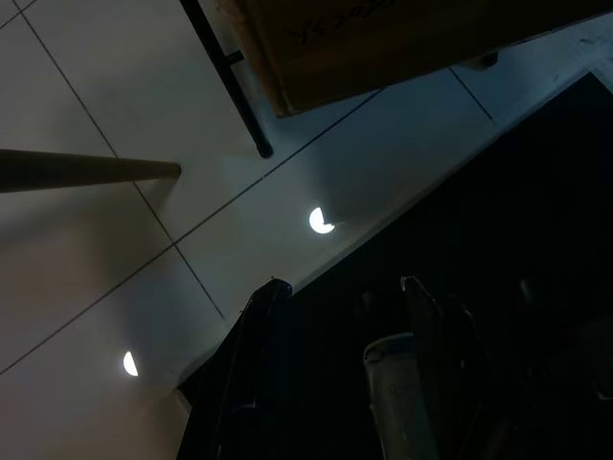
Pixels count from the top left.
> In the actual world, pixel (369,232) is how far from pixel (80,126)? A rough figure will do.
0.61 m.
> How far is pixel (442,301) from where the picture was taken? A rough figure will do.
0.09 m.
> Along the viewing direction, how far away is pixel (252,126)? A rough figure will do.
0.65 m.
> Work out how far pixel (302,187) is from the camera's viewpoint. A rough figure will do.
0.72 m.
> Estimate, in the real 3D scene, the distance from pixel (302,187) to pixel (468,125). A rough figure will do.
0.32 m.
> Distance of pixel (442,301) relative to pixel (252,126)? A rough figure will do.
0.60 m.
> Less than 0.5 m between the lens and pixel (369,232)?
No.
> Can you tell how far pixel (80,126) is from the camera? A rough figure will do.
0.78 m.
